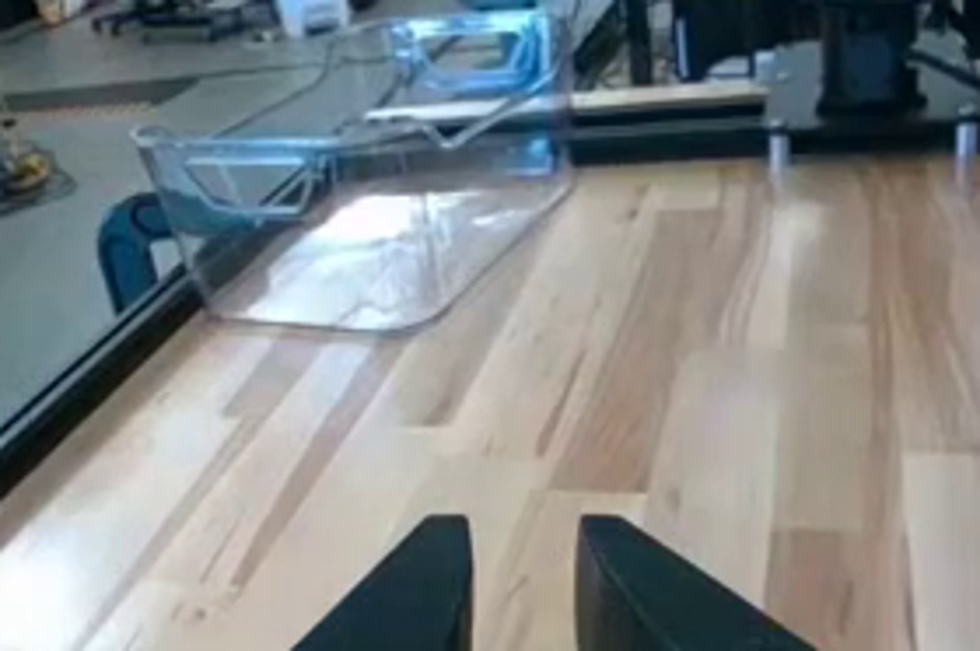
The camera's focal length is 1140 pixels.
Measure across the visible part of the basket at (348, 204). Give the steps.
Real size ≈ 24.9 cm
Opposite edges: (182, 257), (566, 104)
Size in the image = √((566 − 182)² + (257 − 104)²) = 413 px
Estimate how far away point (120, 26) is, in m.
4.945
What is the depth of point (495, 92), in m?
0.679
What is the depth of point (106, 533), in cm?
45.2
